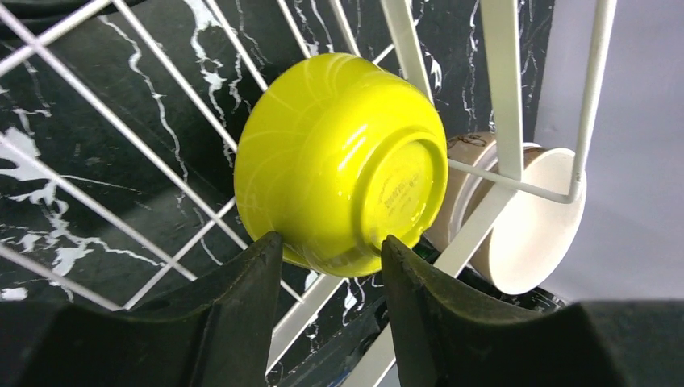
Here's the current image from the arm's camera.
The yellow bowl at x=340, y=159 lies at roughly 128 millimeters from the camera.
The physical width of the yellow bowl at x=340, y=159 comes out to 100 millimeters.
